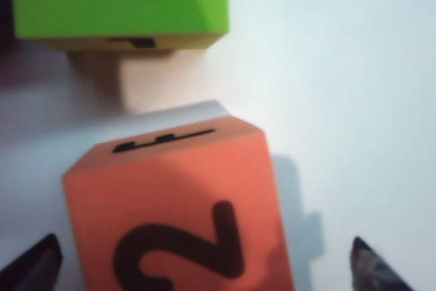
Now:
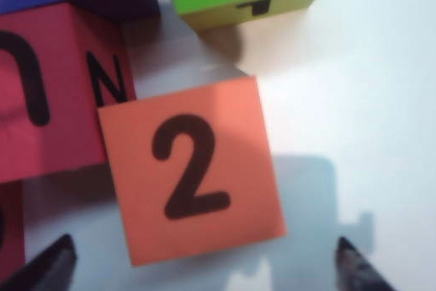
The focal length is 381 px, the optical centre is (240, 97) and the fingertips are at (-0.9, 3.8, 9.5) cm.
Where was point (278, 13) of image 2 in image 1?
[169, 49]
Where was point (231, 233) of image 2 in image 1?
out of view
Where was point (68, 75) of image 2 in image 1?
out of view
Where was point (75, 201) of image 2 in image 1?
out of view
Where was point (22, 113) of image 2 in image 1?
out of view
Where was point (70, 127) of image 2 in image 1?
out of view
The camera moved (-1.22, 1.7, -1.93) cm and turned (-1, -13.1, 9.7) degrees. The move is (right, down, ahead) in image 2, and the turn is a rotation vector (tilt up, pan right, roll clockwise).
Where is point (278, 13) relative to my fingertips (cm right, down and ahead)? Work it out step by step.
Same point in image 1: (169, 49)
Lens distortion: small
Corrected for the turn = (169, 49) rotated by (1, 13.1, -9.7) degrees = (249, 48)
Shift in y = 48 - 13 = 35 px
Pixels from centre = 48 - 97 = -49 px
Depth = (focal length × move down - pixels from centre × move ahead) / shift = (381 × 1.7 - (-49) × (-1.93)) / 35 = (647.7 - 94.57) / 35 = 553.13 / 35 = 15.8 cm
Right of the camera = (x - centre x) × depth / focal length = (278 - 240) × 15.8 / 381 = 1.6 cm
Down from the camera = (y - centre y) × depth / focal length = (13 - 97) × 15.8 / 381 = -3.5 cm
Offset = (right, down, depth) - fingertips = (1.6, -3.5, 15.8) - (-0.9, 3.8, 9.5) = (2.5, -7.3, 6.3) cm
Is that point where the fingertips would close? no
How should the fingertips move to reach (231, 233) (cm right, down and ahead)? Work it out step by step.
Same point in image 1: out of view, so can't triangulate
Depth by eye ≈ 11.7 cm
Right of the camera = (x - centre x) × depth / focal length = (231 - 240) × 11.7 / 381 = -0.3 cm
Down from the camera = (y - centre y) × depth / focal length = (233 - 97) × 11.7 / 381 = 4.2 cm
Offset = (right, down, depth) - fingertips = (-0.3, 4.2, 11.7) - (-0.9, 3.8, 9.5) = (0.6, 0.4, 2.2) cm
Is that point where the fingertips would close? no
